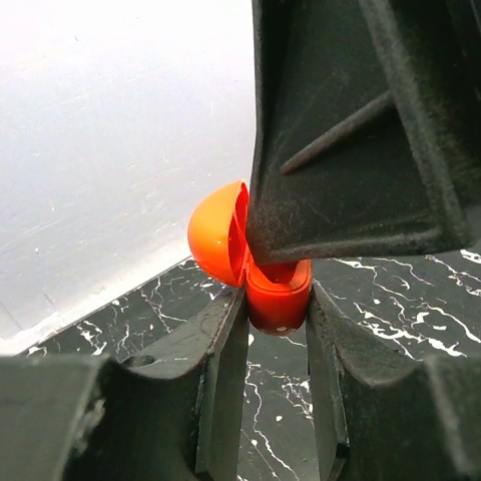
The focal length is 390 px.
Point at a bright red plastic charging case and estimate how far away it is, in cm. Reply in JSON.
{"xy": [277, 290], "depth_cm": 11.7}
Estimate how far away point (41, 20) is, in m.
0.407
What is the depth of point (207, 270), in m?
0.119
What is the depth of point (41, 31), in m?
0.410
